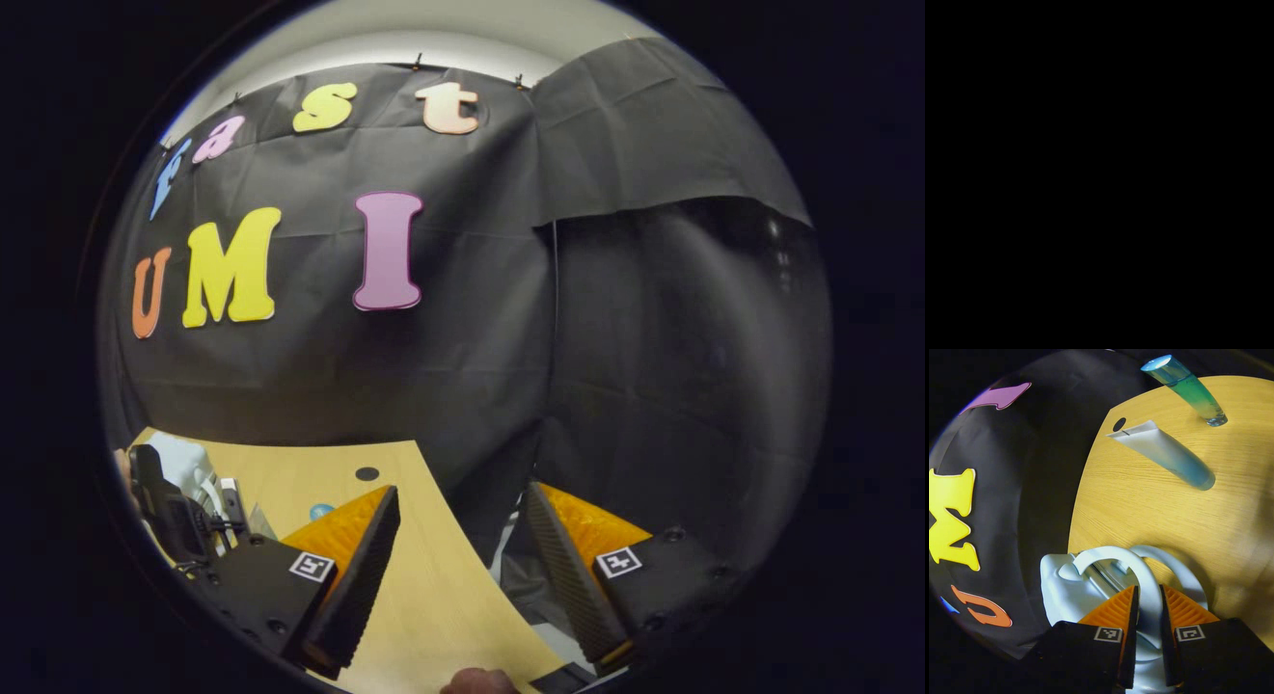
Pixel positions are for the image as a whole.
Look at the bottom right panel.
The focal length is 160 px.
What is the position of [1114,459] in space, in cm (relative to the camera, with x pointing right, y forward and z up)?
(2.1, 32.4, 16.1)

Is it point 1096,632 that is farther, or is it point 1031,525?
point 1031,525

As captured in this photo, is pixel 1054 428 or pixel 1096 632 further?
pixel 1054 428

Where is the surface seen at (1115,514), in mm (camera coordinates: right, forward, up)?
(27, 298, 16)

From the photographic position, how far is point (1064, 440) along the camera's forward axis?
0.410m

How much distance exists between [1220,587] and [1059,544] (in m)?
0.480

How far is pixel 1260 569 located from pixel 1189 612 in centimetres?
10.5

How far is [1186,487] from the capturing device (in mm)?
171

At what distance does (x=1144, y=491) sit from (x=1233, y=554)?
0.565ft

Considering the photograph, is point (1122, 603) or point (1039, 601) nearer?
point (1122, 603)

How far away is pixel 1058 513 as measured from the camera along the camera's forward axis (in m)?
0.480

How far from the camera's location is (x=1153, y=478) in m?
0.222

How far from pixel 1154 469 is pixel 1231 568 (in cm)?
19.9

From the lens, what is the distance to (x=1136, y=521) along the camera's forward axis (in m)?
0.246

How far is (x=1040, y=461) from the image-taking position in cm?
40.2

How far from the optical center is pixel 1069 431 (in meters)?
0.403

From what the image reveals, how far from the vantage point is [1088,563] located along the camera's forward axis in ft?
0.517

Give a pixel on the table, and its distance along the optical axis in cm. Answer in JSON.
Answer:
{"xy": [1227, 507], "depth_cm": 12.4}
